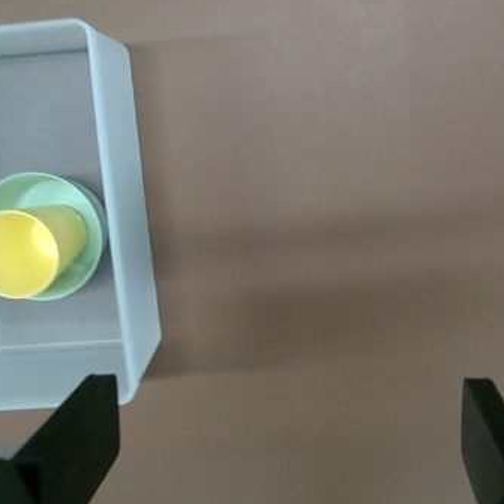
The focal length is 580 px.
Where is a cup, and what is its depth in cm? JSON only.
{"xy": [20, 249], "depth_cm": 49.7}
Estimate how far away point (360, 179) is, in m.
0.564
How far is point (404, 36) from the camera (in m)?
0.548
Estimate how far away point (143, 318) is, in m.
0.532
